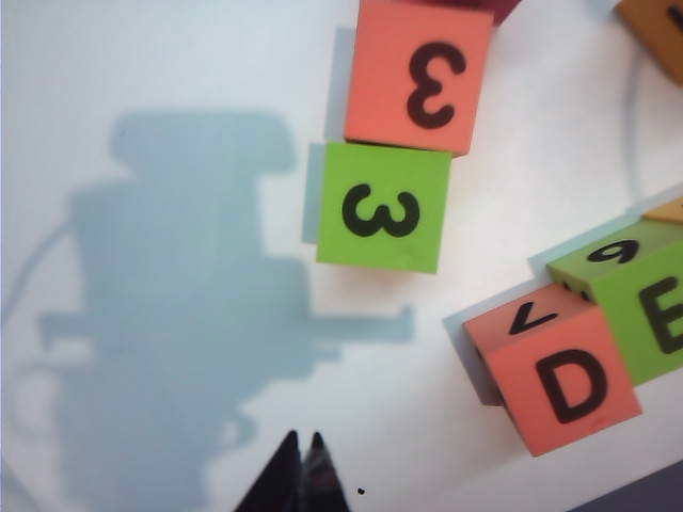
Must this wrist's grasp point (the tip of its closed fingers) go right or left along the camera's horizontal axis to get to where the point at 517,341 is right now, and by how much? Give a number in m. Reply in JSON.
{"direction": "right", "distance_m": 0.078}

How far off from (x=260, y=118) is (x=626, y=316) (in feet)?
0.611

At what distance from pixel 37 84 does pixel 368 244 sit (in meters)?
0.186

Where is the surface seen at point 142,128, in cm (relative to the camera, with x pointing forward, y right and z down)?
(24.2, -10.3, -6.4)

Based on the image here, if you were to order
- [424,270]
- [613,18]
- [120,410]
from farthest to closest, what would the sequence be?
[120,410] → [613,18] → [424,270]

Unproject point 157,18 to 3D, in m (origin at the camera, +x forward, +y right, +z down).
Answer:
(0.233, -0.092, -0.114)

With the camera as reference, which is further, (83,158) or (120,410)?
(120,410)

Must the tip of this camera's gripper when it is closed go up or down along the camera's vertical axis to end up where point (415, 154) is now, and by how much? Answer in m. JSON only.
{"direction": "up", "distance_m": 0.078}

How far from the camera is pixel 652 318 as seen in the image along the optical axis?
0.198 meters

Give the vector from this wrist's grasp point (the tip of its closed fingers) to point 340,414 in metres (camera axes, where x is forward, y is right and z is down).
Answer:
(0.168, 0.004, 0.047)

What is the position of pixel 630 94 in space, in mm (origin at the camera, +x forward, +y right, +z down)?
(231, 133, -77)

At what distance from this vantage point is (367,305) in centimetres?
25.3

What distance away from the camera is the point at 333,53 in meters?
0.233

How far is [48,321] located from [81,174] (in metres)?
0.082

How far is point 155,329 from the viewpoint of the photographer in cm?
25.9

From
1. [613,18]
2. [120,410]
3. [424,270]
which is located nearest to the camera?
[424,270]

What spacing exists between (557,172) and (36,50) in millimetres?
262

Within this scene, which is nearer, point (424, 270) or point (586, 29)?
point (424, 270)

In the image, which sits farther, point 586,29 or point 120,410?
point 120,410

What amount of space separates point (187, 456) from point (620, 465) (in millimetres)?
235

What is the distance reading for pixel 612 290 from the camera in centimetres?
19.7

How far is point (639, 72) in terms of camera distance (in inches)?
9.02

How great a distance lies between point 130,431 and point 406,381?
15.4cm

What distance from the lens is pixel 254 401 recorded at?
26.3 cm

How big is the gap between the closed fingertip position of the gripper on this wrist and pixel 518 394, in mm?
135

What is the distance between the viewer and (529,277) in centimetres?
24.7

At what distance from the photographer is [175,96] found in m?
0.239
